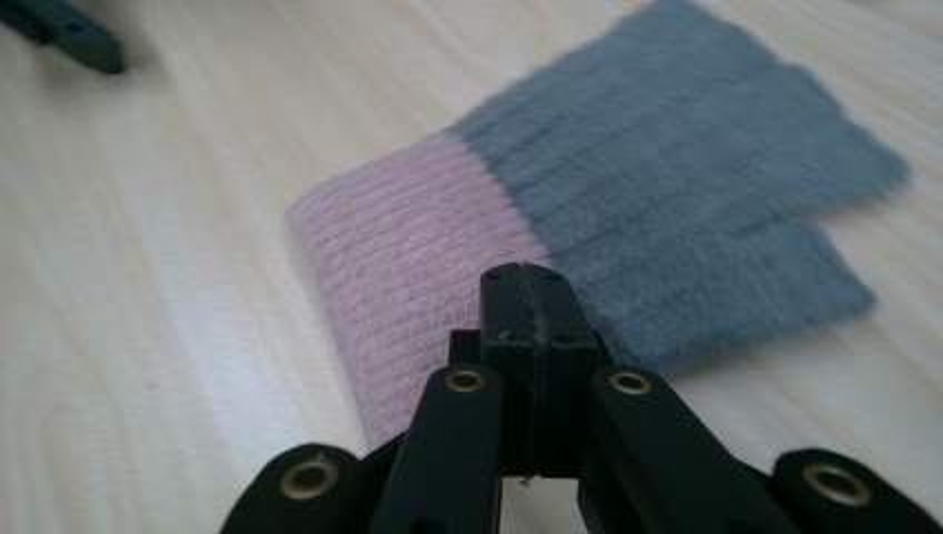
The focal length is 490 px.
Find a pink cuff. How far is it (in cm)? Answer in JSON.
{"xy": [412, 256], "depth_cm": 11.4}
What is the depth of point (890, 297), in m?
0.120
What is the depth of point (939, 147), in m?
0.135
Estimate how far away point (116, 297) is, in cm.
14.0
